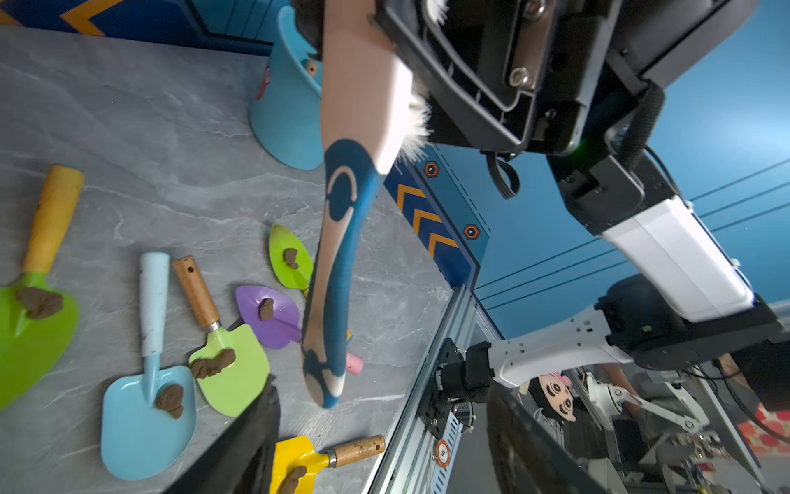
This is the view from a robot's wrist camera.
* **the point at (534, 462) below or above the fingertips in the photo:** below
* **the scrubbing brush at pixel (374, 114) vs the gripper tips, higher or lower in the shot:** higher
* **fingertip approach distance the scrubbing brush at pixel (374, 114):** 3.3 centimetres
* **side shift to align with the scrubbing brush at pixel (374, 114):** left by 0.4 centimetres
